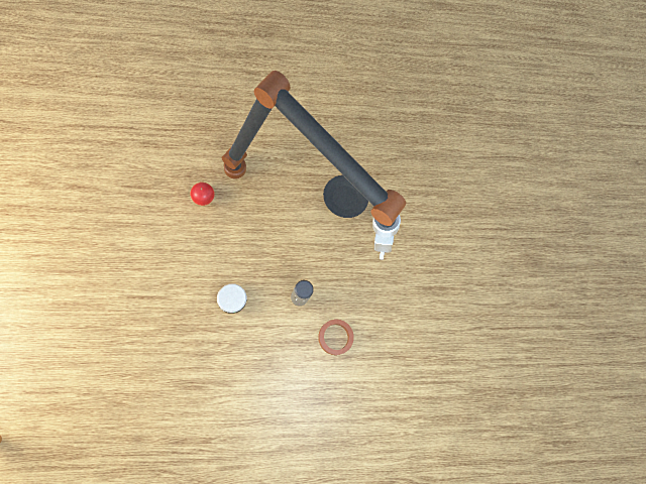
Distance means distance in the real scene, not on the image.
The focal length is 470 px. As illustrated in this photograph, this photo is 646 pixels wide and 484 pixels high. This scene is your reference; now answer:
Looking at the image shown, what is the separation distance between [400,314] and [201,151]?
32.32 inches

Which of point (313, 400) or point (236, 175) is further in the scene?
point (236, 175)

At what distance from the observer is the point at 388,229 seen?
41.92 inches

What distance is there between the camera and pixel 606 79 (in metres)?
1.866

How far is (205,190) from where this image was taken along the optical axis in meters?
1.408

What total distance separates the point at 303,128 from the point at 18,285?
3.116ft

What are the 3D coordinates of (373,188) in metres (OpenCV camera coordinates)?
(0.107, -0.114, 0.984)

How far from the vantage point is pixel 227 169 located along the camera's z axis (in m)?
1.470

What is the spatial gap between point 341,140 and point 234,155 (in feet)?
1.353

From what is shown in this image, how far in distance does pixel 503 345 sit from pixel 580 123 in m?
0.935

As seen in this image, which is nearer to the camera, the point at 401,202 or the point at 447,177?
the point at 401,202

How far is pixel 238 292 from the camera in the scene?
136.3 centimetres

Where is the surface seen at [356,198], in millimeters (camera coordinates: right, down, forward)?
(112, -145, 1543)

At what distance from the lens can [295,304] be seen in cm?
139.6

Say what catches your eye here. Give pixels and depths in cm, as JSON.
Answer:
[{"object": "plate", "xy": [343, 198], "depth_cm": 153.6}, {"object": "can", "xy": [231, 298], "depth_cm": 135.5}]

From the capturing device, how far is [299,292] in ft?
4.230

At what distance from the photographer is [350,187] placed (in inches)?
61.08

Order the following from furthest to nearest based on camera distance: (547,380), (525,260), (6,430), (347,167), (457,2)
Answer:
(457,2) > (525,260) > (547,380) > (6,430) > (347,167)
